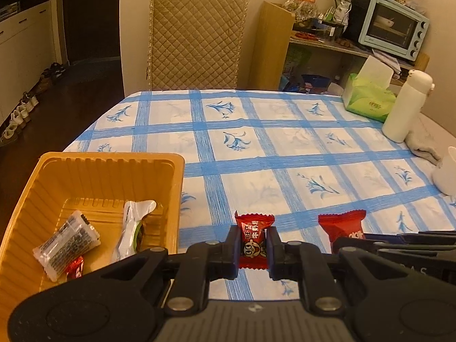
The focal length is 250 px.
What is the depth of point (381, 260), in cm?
8.1
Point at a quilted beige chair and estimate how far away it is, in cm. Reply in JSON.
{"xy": [193, 37], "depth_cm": 98.9}
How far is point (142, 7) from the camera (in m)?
0.974
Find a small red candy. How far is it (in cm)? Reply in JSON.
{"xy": [253, 237], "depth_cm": 14.7}
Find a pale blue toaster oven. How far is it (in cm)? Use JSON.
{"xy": [393, 25], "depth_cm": 105.1}
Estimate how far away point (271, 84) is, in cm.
111.4
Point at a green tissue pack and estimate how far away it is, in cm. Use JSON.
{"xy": [370, 101], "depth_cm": 59.2}
